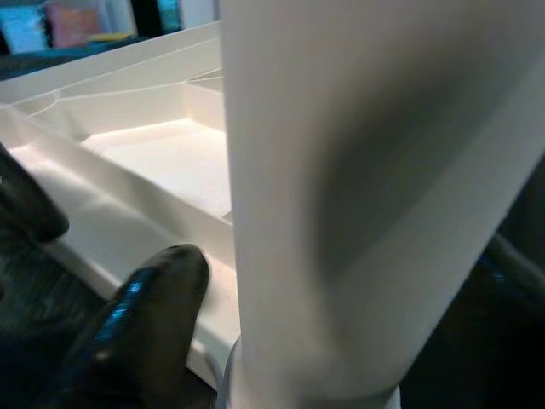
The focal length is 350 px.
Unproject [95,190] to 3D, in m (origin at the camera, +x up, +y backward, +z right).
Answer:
(0.005, -0.189, -0.099)

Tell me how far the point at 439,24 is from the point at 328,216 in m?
0.029

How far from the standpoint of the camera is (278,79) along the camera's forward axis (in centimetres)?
4.7

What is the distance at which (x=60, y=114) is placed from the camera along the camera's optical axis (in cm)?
24.2

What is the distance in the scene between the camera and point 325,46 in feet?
0.141

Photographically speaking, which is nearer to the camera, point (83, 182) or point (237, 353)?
point (237, 353)

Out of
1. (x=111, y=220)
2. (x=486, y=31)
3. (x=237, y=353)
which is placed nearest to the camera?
(x=486, y=31)

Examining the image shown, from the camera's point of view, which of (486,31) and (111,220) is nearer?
(486,31)

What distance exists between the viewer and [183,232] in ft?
0.501

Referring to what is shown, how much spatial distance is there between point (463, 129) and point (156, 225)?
14.5cm

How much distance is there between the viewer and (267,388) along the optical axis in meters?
0.066

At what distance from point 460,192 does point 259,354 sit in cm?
4.6

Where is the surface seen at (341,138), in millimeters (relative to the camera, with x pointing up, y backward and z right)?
(9, -49, 9)

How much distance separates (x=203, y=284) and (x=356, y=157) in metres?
0.057

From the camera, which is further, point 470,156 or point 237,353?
point 237,353

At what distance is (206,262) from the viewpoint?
96 mm

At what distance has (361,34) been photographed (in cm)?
4.1

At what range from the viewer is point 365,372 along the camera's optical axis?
0.060m

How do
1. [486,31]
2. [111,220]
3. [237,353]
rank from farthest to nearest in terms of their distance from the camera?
[111,220] → [237,353] → [486,31]

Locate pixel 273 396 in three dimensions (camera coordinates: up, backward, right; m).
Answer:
(-0.038, -0.065, 0.000)

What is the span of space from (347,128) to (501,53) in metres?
0.020

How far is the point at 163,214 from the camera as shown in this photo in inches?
6.23
